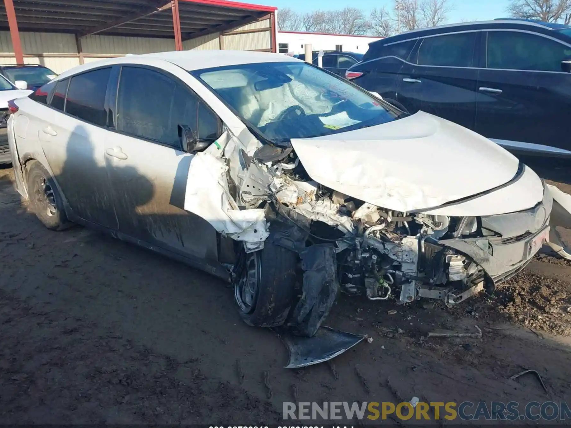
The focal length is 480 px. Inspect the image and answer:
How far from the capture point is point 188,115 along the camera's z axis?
3.52 m

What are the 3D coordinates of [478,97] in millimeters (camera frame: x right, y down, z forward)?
(2461, -1479, 6057)

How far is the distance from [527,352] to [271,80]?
8.70ft

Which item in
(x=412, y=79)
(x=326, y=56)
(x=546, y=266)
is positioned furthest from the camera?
(x=326, y=56)

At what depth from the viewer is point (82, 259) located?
4488 millimetres

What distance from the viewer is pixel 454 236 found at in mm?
2875

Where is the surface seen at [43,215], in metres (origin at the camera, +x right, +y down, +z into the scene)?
(-2.57, 0.02, 5.11)

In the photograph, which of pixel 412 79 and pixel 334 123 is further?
pixel 412 79

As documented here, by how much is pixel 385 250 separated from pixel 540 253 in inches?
79.5

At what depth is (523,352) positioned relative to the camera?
287cm

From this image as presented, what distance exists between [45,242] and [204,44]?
2059cm

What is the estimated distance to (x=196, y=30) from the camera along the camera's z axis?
22.7m

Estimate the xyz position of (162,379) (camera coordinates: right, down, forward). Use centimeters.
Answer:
(-72, 97, 282)

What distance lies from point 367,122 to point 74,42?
72.7ft

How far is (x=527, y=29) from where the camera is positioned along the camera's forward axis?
225 inches

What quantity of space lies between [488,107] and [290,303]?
169 inches

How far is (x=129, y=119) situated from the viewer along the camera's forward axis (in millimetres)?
3875

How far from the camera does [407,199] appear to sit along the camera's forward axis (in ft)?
9.27

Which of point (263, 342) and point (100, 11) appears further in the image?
point (100, 11)

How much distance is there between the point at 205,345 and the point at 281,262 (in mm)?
759

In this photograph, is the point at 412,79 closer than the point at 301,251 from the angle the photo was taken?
No

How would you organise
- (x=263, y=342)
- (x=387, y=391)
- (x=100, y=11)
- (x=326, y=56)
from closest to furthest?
(x=387, y=391) < (x=263, y=342) < (x=326, y=56) < (x=100, y=11)

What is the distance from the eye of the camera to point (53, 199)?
4.92m
